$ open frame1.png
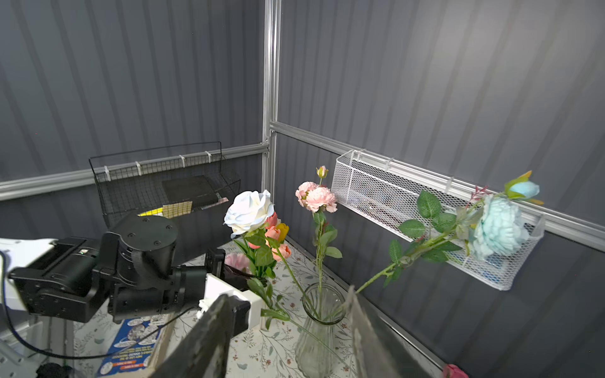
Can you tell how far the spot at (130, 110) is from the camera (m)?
0.588
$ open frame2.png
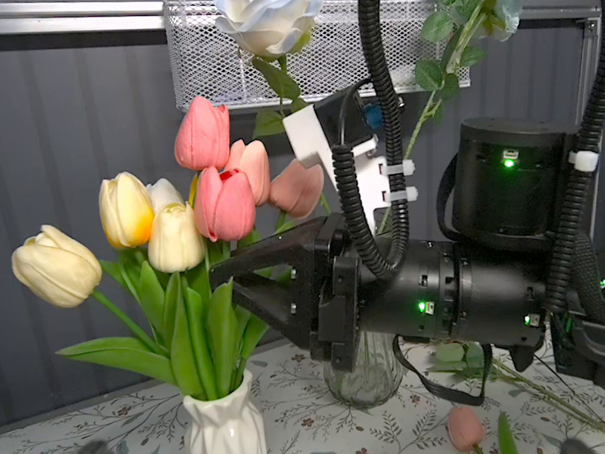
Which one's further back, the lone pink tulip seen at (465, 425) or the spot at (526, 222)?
lone pink tulip seen at (465, 425)
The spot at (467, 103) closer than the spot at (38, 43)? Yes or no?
No
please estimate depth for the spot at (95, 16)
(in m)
0.525
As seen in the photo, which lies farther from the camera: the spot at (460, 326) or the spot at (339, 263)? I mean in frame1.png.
spot at (339, 263)
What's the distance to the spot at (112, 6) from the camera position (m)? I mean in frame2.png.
0.525
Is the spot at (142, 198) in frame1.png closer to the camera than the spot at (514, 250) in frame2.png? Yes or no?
No
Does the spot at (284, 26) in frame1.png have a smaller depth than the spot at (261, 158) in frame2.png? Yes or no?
No
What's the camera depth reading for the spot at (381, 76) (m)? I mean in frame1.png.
0.547
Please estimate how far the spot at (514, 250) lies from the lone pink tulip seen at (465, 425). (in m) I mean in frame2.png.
0.306
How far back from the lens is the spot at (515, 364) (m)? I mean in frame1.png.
0.466
